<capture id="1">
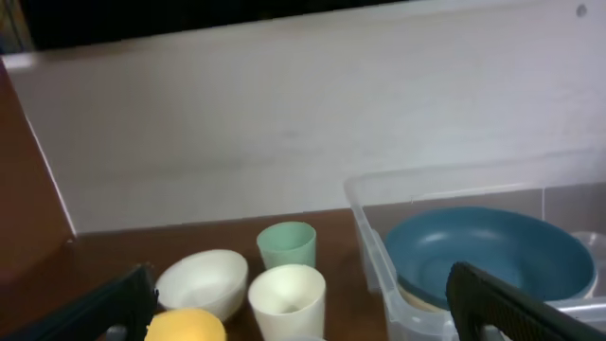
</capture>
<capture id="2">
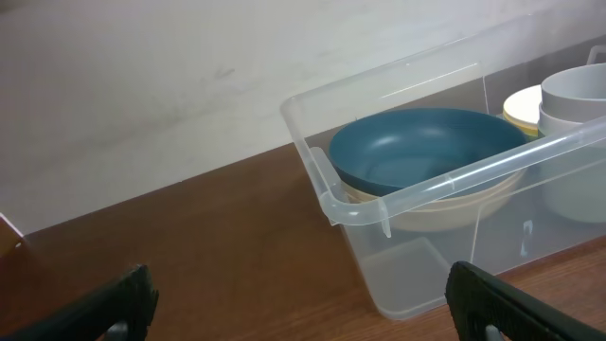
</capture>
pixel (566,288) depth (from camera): 23.8 cm
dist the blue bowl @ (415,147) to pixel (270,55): 31.0 cm
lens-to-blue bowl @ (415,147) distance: 41.2 cm
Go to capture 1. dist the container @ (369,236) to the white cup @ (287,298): 12.6 cm
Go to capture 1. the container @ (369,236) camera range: 29.7 cm
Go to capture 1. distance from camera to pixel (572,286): 30.9 cm
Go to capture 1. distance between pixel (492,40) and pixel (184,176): 65.9 cm
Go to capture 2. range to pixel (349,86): 41.5 cm
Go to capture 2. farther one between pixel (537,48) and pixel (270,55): pixel (270,55)
